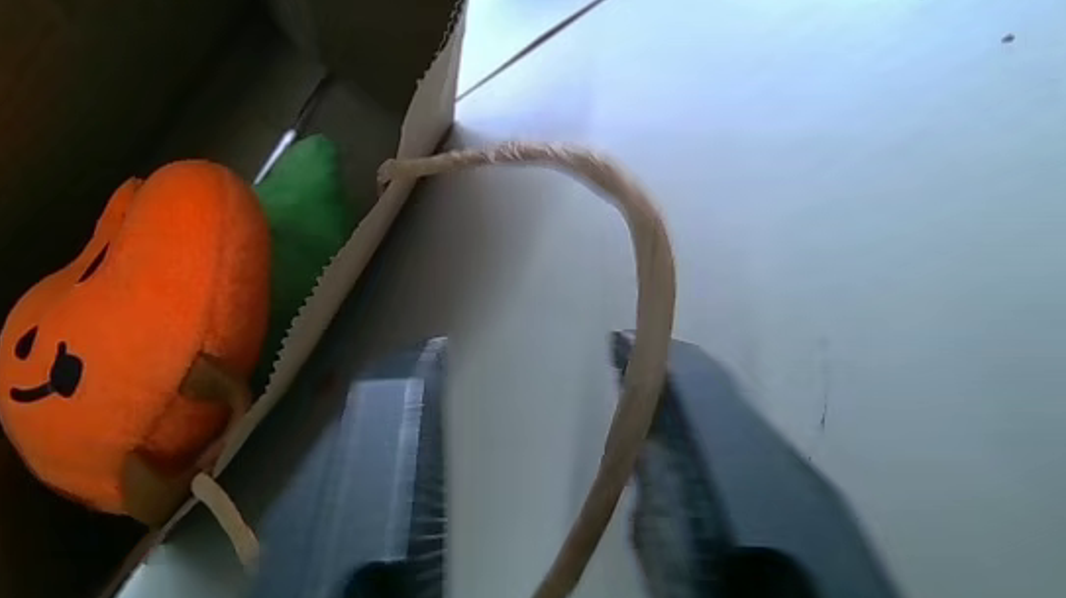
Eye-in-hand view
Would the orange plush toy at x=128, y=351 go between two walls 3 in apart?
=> No
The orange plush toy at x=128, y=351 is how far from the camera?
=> Approx. 19 cm
